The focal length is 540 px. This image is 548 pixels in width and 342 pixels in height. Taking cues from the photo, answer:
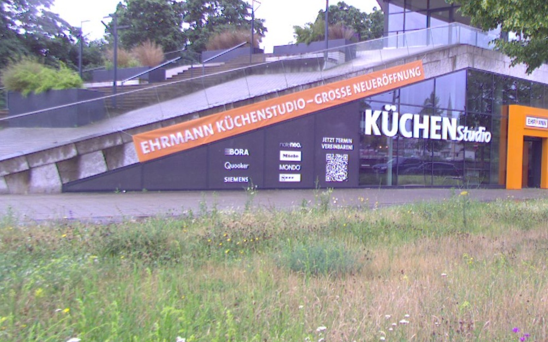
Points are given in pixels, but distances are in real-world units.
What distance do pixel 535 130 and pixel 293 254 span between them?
23.6m

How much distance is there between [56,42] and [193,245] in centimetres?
4099

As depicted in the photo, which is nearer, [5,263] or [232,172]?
[5,263]

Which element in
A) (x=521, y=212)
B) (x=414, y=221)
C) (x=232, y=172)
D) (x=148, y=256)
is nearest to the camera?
(x=148, y=256)

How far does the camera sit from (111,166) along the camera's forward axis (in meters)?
16.5

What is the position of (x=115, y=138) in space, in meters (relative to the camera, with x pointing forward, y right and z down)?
(16.49, -4.43, -0.89)

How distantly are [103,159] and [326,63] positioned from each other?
9898 millimetres

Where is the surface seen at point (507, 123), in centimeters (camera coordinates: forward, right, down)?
(2514, 1144, -225)

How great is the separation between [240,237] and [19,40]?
1647 inches

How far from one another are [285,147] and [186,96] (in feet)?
15.1

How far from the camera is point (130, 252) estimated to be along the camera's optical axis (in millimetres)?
6256

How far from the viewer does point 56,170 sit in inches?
626

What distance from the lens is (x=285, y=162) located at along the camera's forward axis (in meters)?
19.1

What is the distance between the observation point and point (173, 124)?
1726 centimetres

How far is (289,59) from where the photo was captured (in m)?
23.2

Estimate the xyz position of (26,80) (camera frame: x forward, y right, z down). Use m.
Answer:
(20.01, -8.21, -2.94)

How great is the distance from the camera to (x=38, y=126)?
52.7 feet

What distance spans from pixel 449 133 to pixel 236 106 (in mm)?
10038

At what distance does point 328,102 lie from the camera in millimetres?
19833

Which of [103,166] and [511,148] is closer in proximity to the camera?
[103,166]

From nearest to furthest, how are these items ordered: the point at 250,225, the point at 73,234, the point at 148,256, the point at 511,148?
the point at 148,256
the point at 73,234
the point at 250,225
the point at 511,148

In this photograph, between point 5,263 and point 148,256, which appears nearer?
point 5,263

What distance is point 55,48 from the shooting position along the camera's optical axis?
158 ft
